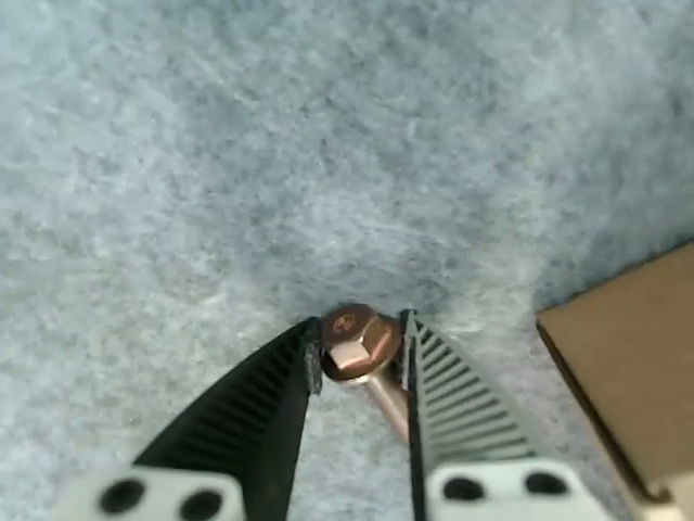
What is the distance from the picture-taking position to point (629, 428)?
0.265ft

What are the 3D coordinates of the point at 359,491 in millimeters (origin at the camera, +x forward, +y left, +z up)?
(145, -4, -68)

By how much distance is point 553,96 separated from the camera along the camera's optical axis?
0.322 ft

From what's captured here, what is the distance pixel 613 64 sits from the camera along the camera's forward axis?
95 mm

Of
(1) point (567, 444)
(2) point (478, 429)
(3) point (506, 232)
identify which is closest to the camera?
(2) point (478, 429)

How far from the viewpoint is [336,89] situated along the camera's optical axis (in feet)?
0.324

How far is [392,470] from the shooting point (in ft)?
0.463

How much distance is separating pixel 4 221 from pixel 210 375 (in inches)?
2.36

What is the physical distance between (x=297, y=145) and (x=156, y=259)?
4.4 centimetres

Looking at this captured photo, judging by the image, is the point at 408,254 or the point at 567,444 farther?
the point at 567,444

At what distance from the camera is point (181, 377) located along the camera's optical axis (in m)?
0.129

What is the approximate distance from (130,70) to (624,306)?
113 mm

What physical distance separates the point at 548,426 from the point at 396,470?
44mm

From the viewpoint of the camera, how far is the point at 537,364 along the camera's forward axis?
12.5 cm

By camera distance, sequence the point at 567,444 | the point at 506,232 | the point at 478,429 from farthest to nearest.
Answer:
1. the point at 567,444
2. the point at 506,232
3. the point at 478,429

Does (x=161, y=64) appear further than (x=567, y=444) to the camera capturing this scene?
No

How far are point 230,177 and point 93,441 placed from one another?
0.090 metres

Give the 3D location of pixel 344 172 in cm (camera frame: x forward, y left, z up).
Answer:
(10.5, 0.1, 1.9)

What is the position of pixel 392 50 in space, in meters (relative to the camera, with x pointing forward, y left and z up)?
(0.095, -0.009, 0.041)

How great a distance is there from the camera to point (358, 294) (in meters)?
0.118

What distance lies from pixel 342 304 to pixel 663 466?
7.0 centimetres

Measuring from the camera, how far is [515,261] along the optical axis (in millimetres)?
113

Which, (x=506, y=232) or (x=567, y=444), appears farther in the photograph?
(x=567, y=444)
